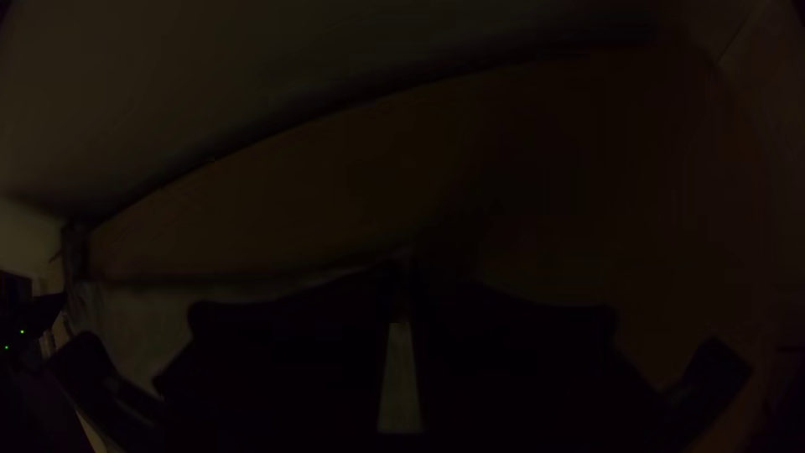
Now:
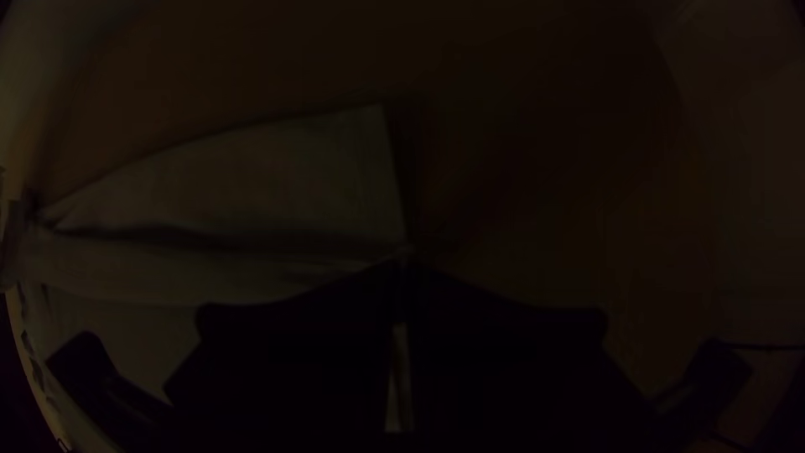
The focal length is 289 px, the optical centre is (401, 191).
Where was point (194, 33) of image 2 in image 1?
[181, 289]
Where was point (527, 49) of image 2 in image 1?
[631, 303]
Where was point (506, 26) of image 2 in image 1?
[607, 271]
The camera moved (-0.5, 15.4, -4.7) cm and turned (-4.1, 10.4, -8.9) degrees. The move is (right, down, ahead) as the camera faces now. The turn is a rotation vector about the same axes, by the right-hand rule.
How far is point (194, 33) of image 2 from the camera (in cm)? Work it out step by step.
Same point in image 1: (181, 289)
Lens distortion: too large to triangulate
Depth ≈ 15.8 cm
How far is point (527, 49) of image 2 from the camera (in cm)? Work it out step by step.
Same point in image 1: (631, 303)
Lens distortion: too large to triangulate
Depth ≈ 16.2 cm
